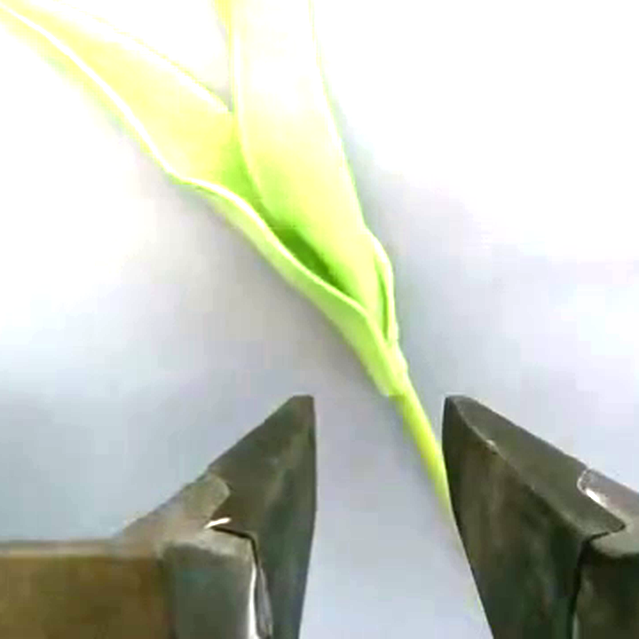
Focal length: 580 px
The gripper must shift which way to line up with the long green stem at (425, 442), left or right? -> Right.
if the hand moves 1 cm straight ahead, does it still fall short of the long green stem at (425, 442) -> Yes
